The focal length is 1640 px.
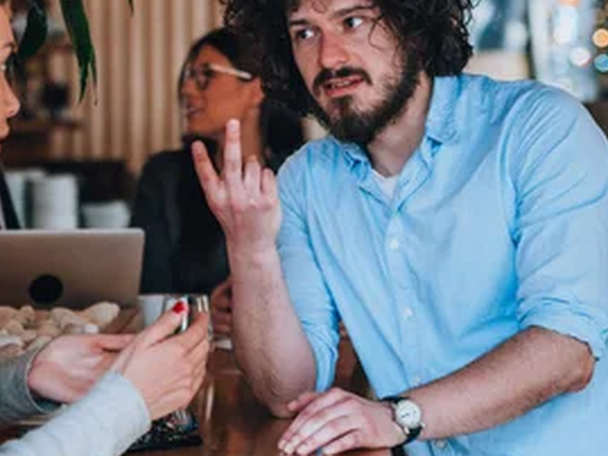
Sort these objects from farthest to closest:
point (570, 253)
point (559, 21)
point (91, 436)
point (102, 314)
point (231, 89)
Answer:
point (559, 21), point (231, 89), point (102, 314), point (570, 253), point (91, 436)

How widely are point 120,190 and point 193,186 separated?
1.91m

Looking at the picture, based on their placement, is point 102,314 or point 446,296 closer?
point 446,296

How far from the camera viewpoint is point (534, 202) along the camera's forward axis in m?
2.16

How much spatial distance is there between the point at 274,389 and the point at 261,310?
0.11m

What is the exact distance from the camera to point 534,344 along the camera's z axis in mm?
2078

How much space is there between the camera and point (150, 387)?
182 cm

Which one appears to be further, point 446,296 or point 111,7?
point 111,7

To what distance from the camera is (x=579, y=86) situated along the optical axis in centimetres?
1024

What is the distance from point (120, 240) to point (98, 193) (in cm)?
292

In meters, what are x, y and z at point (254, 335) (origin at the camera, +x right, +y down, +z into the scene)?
(-0.07, 0.15, 2.29)

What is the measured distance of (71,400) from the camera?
2003 millimetres

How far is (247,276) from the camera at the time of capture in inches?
89.4

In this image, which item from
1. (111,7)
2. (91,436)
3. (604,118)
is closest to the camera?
(91,436)

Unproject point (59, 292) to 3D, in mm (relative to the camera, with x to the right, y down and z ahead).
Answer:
(-455, 121, 3041)

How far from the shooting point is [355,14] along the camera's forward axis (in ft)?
7.62

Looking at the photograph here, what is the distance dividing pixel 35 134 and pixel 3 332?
4.02 meters

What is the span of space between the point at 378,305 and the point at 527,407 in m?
0.28

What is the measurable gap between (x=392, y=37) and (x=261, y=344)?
470 mm

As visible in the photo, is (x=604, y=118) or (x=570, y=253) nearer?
(x=570, y=253)

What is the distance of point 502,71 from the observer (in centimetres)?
704

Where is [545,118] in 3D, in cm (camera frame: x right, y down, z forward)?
(32, -15, 219)

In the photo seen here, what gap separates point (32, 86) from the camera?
20.6 ft
